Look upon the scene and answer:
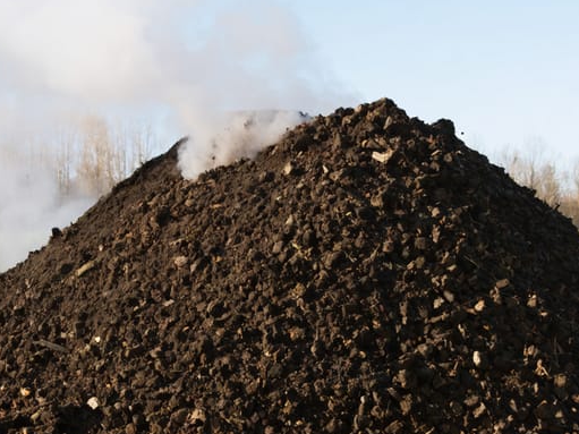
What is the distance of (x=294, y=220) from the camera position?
16.9 ft

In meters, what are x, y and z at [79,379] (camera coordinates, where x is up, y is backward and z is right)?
(-0.90, -4.43, -1.16)

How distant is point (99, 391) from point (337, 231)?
1743 mm

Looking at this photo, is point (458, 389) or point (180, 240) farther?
point (180, 240)

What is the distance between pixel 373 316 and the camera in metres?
4.58

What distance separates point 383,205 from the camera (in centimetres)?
523

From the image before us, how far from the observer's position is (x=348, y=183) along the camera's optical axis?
5.39m

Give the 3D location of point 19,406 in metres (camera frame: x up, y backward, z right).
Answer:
(-1.04, -4.34, -1.48)

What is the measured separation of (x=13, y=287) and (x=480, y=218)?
330 centimetres

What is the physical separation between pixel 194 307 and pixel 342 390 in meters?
1.04

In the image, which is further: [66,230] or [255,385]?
[66,230]

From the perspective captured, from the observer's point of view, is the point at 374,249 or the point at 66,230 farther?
the point at 66,230

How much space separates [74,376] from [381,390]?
5.54 ft

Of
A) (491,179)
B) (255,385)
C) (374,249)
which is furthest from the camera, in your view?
(491,179)

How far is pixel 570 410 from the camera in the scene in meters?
4.38

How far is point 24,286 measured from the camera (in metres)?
5.67

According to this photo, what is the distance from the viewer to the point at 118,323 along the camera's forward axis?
186 inches

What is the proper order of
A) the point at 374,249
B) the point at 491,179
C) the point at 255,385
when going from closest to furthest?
the point at 255,385
the point at 374,249
the point at 491,179

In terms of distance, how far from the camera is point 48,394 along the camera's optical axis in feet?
14.3

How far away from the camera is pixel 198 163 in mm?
6334

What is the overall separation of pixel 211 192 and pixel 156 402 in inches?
79.1

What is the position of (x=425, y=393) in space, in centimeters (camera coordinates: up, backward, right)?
(-91, -427, 70)

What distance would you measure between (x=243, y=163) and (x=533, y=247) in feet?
6.89
